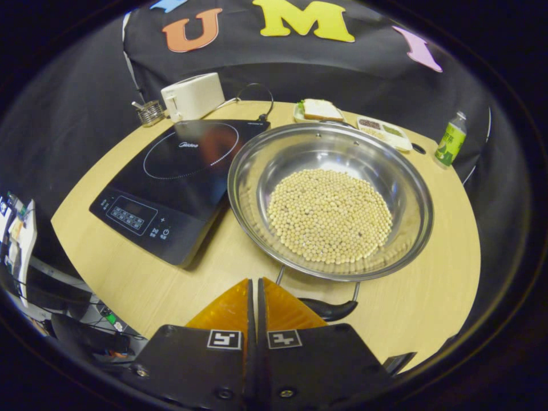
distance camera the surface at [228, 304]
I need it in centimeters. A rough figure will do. 10 cm or so.
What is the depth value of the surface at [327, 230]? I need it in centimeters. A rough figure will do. Maybe 24 cm.
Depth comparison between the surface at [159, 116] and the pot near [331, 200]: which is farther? The surface at [159, 116], by depth.
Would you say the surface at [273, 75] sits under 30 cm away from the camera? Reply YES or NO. NO
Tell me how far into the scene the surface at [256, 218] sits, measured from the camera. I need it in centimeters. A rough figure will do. Somewhere near 23 cm.
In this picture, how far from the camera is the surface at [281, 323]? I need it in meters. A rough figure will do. Estimated at 0.08 m.
